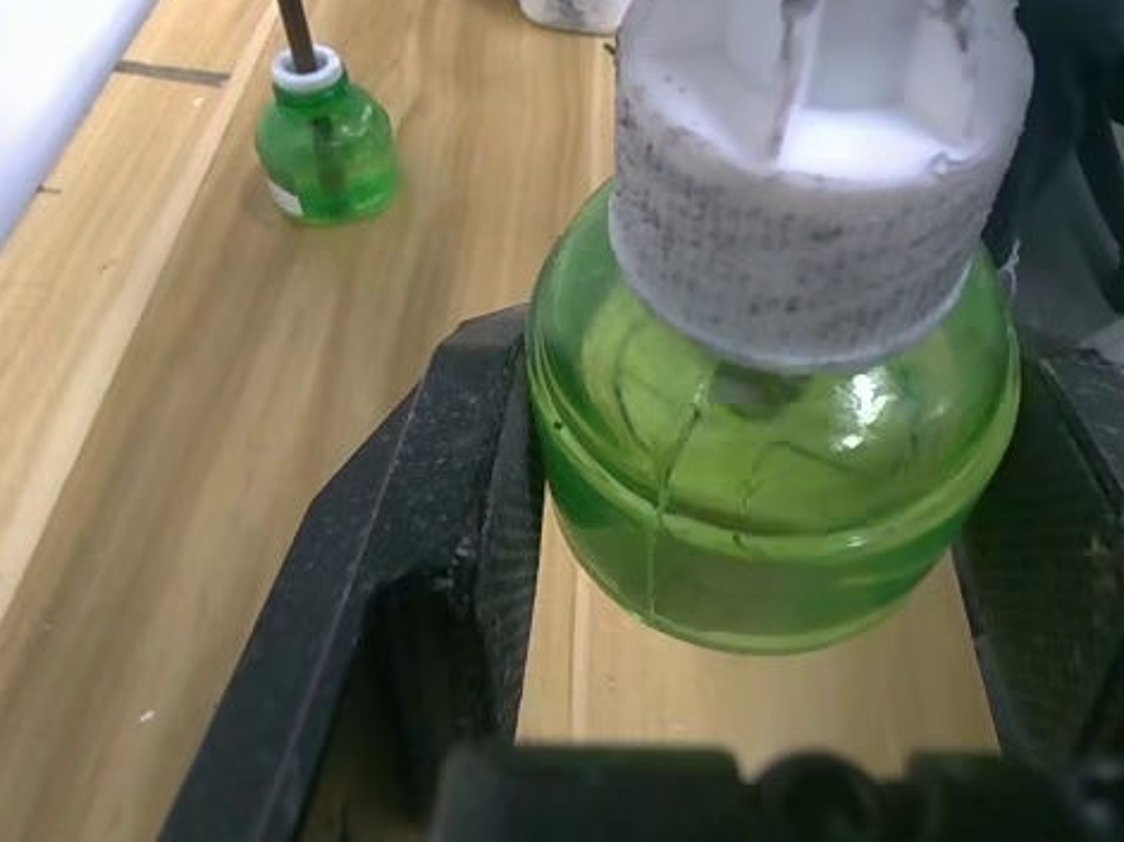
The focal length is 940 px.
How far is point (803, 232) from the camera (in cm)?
5.6
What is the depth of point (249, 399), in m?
0.263
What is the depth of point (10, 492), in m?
0.240
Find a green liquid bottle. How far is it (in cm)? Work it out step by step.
Location: (752, 509)
Edges: (532, 393), (990, 478)
Span in the image = √((990 - 532)² + (478 - 393)²) = 466 px
Real span ≈ 3.7 cm
Depth = focal length × real span / span in the image = 940 × 3.7 / 466 = 7.5 cm
